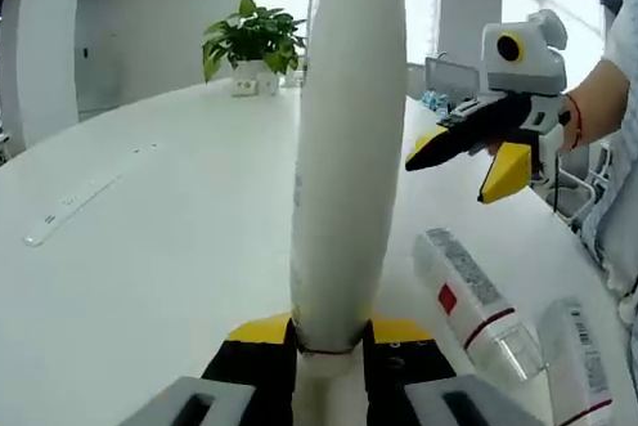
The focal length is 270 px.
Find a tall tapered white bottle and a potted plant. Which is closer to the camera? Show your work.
Tall tapered white bottle: at (354, 97), depth ~ 5.8 cm
Potted plant: at (256, 39), depth ~ 81.4 cm
Comparison: 5.8 < 81.4
Closer to the camera: tall tapered white bottle
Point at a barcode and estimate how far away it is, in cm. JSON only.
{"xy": [483, 288], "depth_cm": 12.5}
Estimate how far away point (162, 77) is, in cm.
214.2
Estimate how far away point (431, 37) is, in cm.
202.4
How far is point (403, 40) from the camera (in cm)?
5.9
